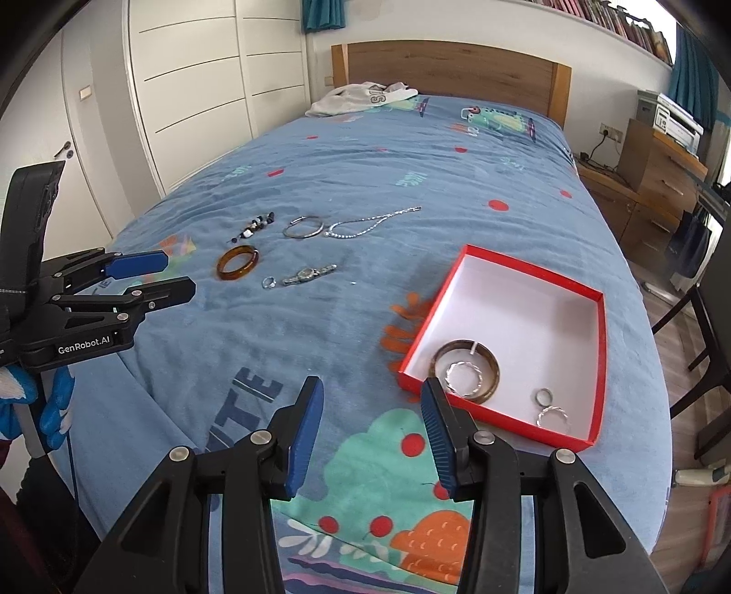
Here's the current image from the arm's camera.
The depth of the spot at pixel (416, 97) is forty-seven inches.
From the viewpoint, the spot at pixel (283, 301) is farther than the spot at pixel (533, 444) by approximately six inches.
Subtracting the depth of the spot at pixel (251, 178) from that of the spot at pixel (267, 140) gives fourteen inches.
The 3D distance between the spot at pixel (416, 97) and the spot at pixel (283, 301) comes to fifty-nine inches.
The spot at pixel (426, 301) lies at a distance from the spot at pixel (251, 178) of about twenty-three inches.
The camera is separated from the spot at pixel (426, 301) by thirteen inches.
